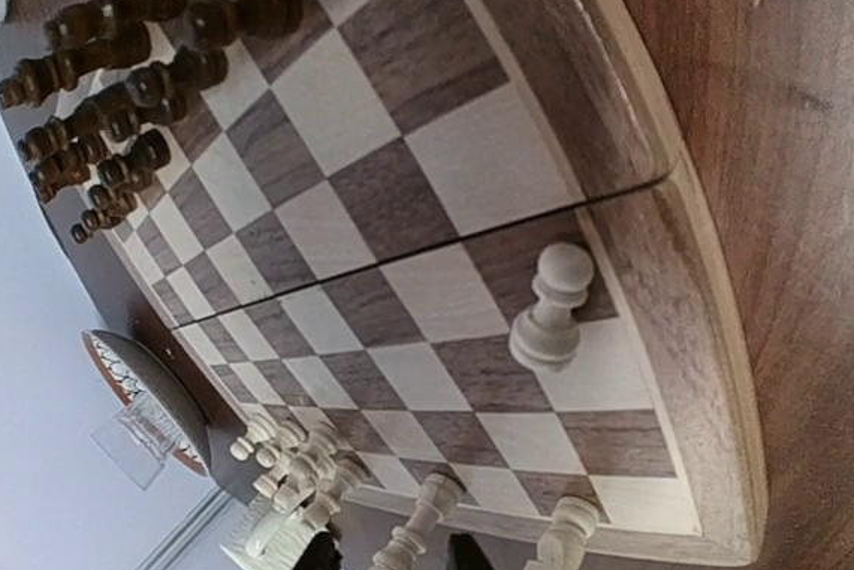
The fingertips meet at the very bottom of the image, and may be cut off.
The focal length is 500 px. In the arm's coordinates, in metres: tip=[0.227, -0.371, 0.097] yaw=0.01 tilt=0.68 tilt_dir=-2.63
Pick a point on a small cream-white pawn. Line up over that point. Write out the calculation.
Small cream-white pawn: pixel (543, 340)
Spot straight below the gripper: (531, 364)
Gap right in the image ≈ 0.002 m
Gap up in the image ≈ 0.018 m
Image right, in the arm's axes = (cos(yaw), sin(yaw)) = (cos(0.01), sin(0.01)) = (1.000, 0.010)
Image up, in the arm's axes = (-sin(yaw), cos(yaw)) = (-0.010, 1.000)
Move = gap right * image right + gap up * image up = 0.002 * (1.000, 0.010) + 0.018 * (-0.010, 1.000) = (0.002, 0.018) m
Target = tip + move = (0.227, -0.371) + (0.002, 0.018) = (0.229, -0.353) m
Length of the move = sqrt(0.002^2 + 0.018^2) = 0.018 m
Already lined up (within 0.02 m)? 0.018 < 0.02, so yes
